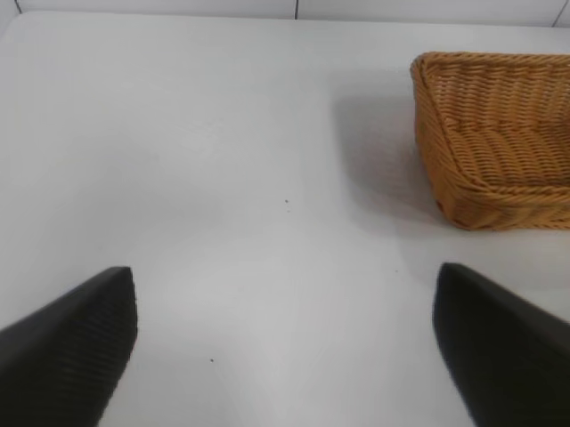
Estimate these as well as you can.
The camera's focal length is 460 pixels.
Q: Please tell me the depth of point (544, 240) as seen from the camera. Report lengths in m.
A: Around 0.445 m.
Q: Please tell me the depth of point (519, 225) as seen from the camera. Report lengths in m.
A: Around 0.432 m.
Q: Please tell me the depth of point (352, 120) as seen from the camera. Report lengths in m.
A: Around 0.535 m.
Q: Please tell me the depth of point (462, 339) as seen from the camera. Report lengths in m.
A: Around 0.109 m.
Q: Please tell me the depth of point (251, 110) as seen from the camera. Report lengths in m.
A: Around 0.534 m.
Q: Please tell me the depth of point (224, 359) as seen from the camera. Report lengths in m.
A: Around 0.354 m.
